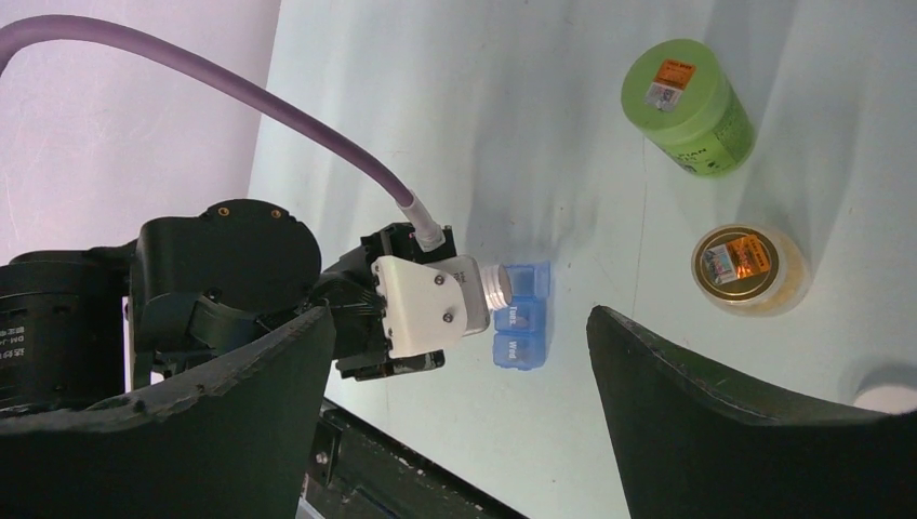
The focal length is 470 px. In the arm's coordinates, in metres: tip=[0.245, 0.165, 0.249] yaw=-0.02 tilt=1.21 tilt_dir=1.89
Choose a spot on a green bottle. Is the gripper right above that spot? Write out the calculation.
Green bottle: at (679, 102)
Where the gripper would land: (683, 335)
Error right in the image ~ 0.041 m
Error up in the image ~ 0.114 m
Image right, in the arm's axes = (cos(yaw), sin(yaw)) = (cos(-0.02), sin(-0.02)) = (1.000, -0.020)
Image up, in the arm's axes = (-sin(yaw), cos(yaw)) = (0.020, 1.000)
Move = error right * image right + error up * image up = 0.041 * (1.000, -0.020) + 0.114 * (0.020, 1.000) = (0.043, 0.113) m
Target = tip + move = (0.245, 0.165) + (0.043, 0.113) = (0.288, 0.278) m
Length of the move = sqrt(0.043**2 + 0.113**2) = 0.121 m
Lined up (within 0.02 m)? 0.121 >= 0.02, so no
